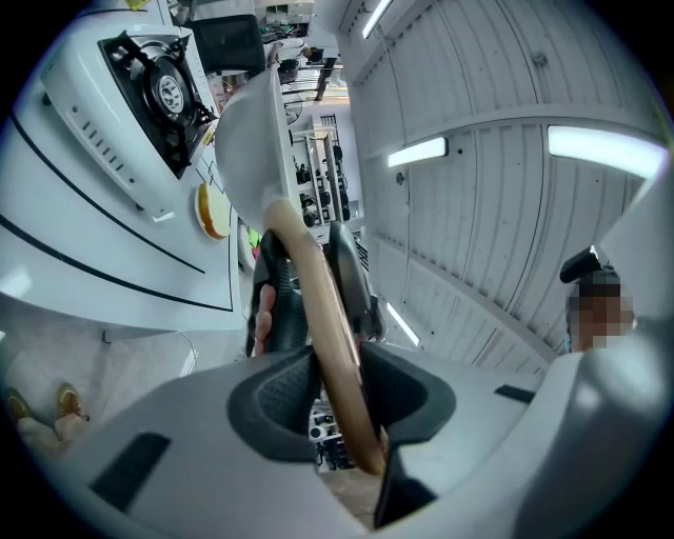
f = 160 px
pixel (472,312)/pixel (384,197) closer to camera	pixel (472,312)
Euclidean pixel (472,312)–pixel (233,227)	2.58 meters
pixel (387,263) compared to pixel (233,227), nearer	pixel (233,227)
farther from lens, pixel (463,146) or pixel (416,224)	pixel (416,224)
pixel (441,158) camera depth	1.57 meters
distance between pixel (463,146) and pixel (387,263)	2.76 meters
